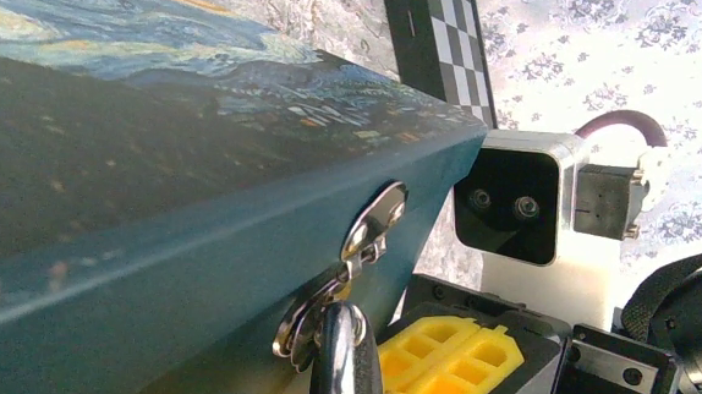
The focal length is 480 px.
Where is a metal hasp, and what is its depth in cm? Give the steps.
Pixel: (295, 341)
Edge pixels: (286, 357), (401, 182)
Size in pixels = √((401 - 286)² + (357 - 182)²) = 209 px
True size ≈ 3.7 cm
Depth = focal length × true size / size in pixels = 480 × 3.7 / 209 = 8.5 cm
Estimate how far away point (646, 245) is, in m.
0.608
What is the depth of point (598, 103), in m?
0.603
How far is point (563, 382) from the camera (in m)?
0.174
